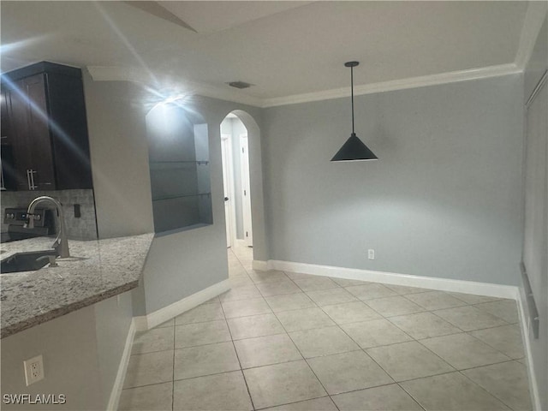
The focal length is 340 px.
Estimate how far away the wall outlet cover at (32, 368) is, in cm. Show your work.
Edge pixels: (33, 357), (33, 383)
True size ≈ 12.2 cm
Apparent size = 383 − 357 = 26 px
Depth = focal length × true size / apparent size = 340 × 12.2 / 26 = 159.5 cm
